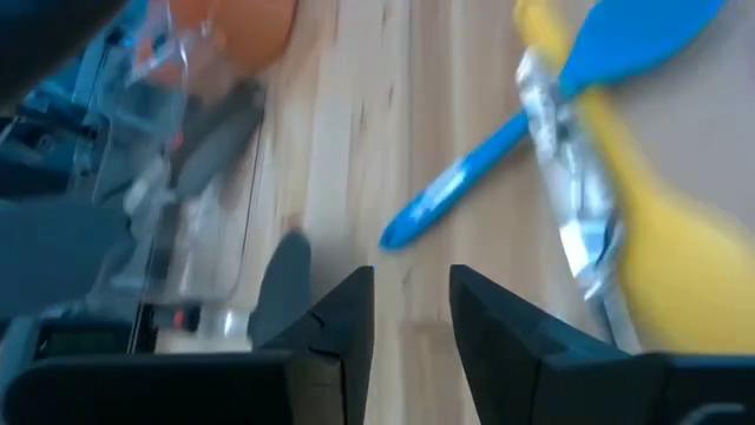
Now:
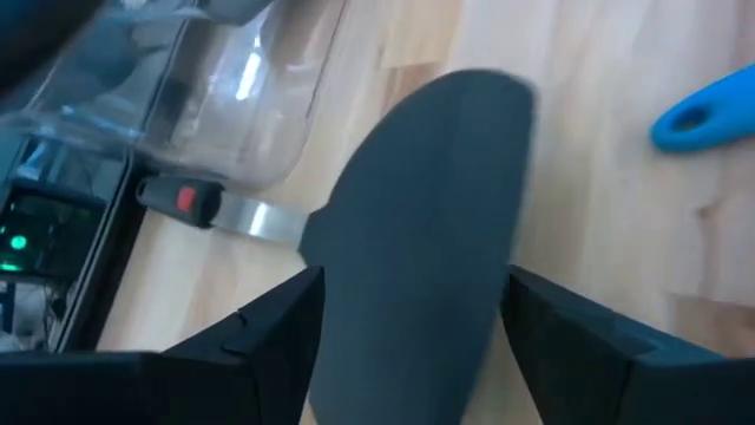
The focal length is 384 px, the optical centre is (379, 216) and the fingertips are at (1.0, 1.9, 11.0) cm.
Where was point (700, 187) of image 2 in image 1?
[404, 268]
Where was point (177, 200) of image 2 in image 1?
[174, 319]
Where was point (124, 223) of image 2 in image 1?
[143, 342]
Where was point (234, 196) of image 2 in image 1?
[206, 312]
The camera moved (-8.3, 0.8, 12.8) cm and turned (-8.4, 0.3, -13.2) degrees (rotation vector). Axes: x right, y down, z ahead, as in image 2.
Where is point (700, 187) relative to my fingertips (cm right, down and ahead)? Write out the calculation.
Match in image 1: (404, 268)
Lens distortion: small
Corrected for the turn = (404, 268) rotated by (8.4, -0.3, 13.2) degrees = (396, 216)
Parallax in x = 396 - 700 = -304 px
Pixels from centre = 396 - 379 = 17 px
Depth = (focal length × move right - pixels from centre × move ahead) / parallax = (384 × (-8.3) - 17 × 12.8) / (-304) = (-3187.2 - 217.6) / (-304) = -3404.8 / (-304) = 11.2 cm
Right of the camera = (x - centre x) × depth / focal length = (700 - 379) × 11.2 / 384 = 9.4 cm
Down from the camera = (y - centre y) × depth / focal length = (187 - 216) × 11.2 / 384 = -0.8 cm
Offset = (right, down, depth) - fingertips = (9.4, -0.8, 11.2) - (1.0, 1.9, 11.0) = (8.4, -2.7, 0.2) cm
Would closing now pinch that exact spot? no
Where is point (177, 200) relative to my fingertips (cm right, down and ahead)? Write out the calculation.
Match in image 1: (174, 319)
Lens distortion: small, but the point shifts too little to triangulate reliably
Depth ≈ 21.3 cm
Right of the camera = (x - centre x) × depth / focal length = (177 - 379) × 21.3 / 384 = -11.2 cm
Down from the camera = (y - centre y) × depth / focal length = (200 - 216) × 21.3 / 384 = -0.9 cm
Offset = (right, down, depth) - fingertips = (-11.2, -0.9, 21.3) - (1.0, 1.9, 11.0) = (-12.2, -2.8, 10.3) cm
Would closing now pinch that exact spot? no
